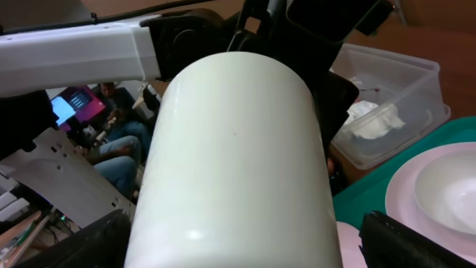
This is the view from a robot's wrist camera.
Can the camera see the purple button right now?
no
Tell me the gap between the fingertips and the plate at pixel x=402, y=196. Roughly is fine.
~370 millimetres
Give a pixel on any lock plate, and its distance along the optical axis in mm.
lock plate not visible
